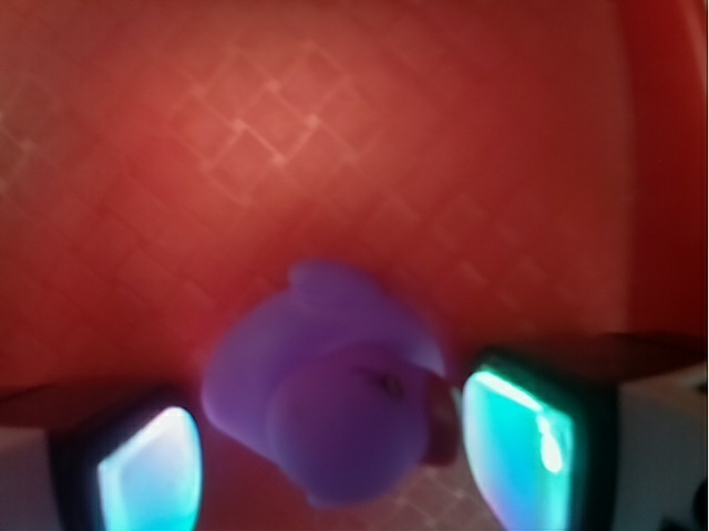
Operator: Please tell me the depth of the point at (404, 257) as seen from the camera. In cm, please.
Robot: 6.2 centimeters, roughly.
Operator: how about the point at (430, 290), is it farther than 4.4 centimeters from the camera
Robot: yep
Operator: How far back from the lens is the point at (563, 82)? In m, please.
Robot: Close to 0.061 meters.
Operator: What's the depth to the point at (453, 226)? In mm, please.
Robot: Estimated at 62 millimeters.
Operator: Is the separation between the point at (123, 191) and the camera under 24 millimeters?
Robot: nope
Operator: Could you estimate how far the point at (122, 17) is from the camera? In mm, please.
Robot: Roughly 53 millimeters.
